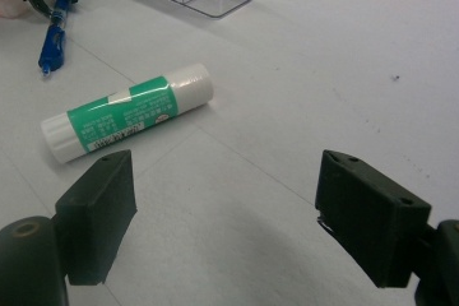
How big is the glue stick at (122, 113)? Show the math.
Actual span ≈ 9.5 cm
Edges: (49, 143), (210, 79)
Span in the image = sqrt((210 - 49)^2 + (143 - 79)^2) = 173 px
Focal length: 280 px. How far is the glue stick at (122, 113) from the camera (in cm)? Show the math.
Depth = focal length * actual span / span in the image = 280 * 9.5 / 173 = 15.4 cm
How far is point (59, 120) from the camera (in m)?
0.14
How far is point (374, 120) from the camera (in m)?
0.17
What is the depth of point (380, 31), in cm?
23.5
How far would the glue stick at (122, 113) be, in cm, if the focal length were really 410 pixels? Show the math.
Depth = focal length * actual span / span in the image = 410 * 9.5 / 173 = 22.5 cm
